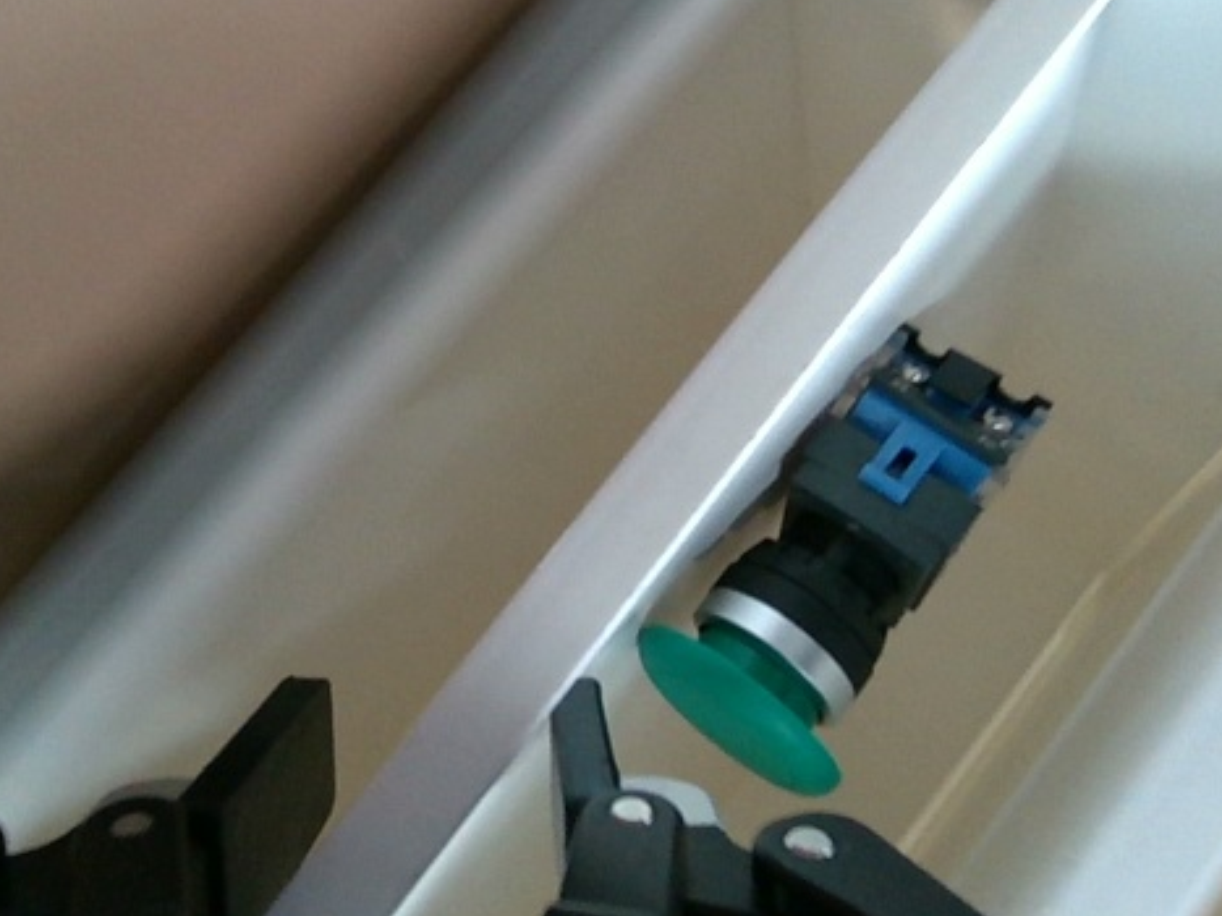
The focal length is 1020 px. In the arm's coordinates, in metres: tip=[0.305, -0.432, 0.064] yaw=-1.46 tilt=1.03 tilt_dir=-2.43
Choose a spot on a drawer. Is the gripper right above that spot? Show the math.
Drawer: pixel (830, 307)
Spot straight below the gripper: (240, 516)
Gap right in the image ≈ 0.067 m
Gap up in the image ≈ 0.061 m
Image right, in the arm's axes = (cos(yaw), sin(yaw)) = (cos(-1.46), sin(-1.46)) = (0.111, -0.994)
Image up, in the arm's axes = (-sin(yaw), cos(yaw)) = (0.994, 0.111)
Move = gap right × image right + gap up × image up = 0.067 × (0.111, -0.994) + 0.061 × (0.994, 0.111) = (0.068, -0.060) m
New position = tip + move = (0.305, -0.432) + (0.068, -0.060) = (0.373, -0.492) m
Length of the move = √(0.068² + (-0.060)²) = 0.091 m
Lined up (within 0.02 m)? 0.091 ≥ 0.02, so no
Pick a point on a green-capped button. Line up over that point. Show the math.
Green-capped button: pixel (830, 587)
Spot straight below the gripper: (240, 516)
Gap right in the image ≈ 0.057 m
Gap up in the image ≈ 0.018 m (measured parallel to the ground, though from here the point appears below the landing spot)
Image right, in the arm's axes = (cos(yaw), sin(yaw)) = (cos(-1.46), sin(-1.46)) = (0.111, -0.994)
Image up, in the arm's axes = (-sin(yaw), cos(yaw)) = (0.994, 0.111)
Move = gap right × image right + gap up × image up = 0.057 × (0.111, -0.994) + 0.018 × (0.994, 0.111) = (0.024, -0.055) m
New position = tip + move = (0.305, -0.432) + (0.024, -0.055) = (0.329, -0.487) m
Length of the move = √(0.024² + (-0.055)²) = 0.060 m
Lined up before the move (within 0.02 m)? 0.060 ≥ 0.02, so no
